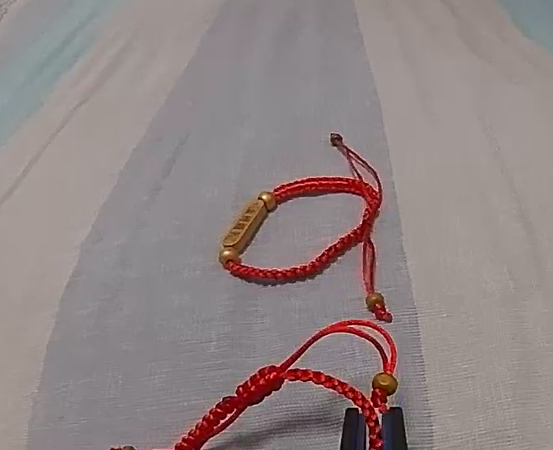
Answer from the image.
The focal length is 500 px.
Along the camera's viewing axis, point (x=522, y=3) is 43.0 centimetres out.
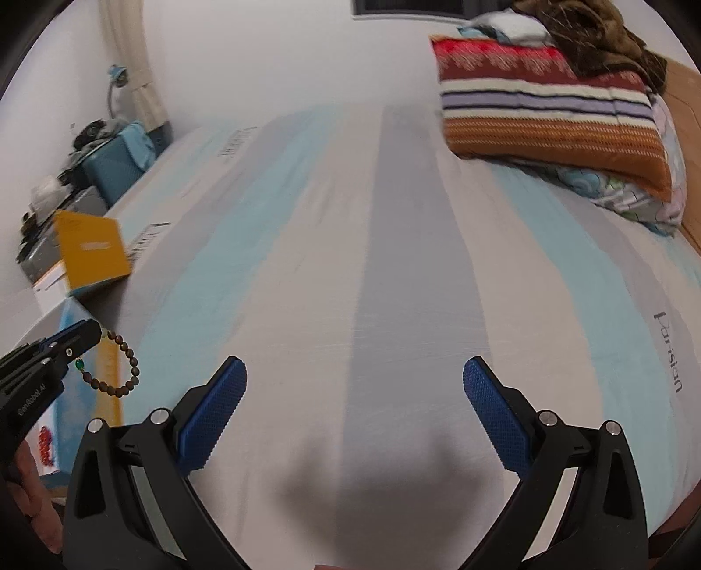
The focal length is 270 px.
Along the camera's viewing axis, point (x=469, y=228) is 40.5 centimetres out.
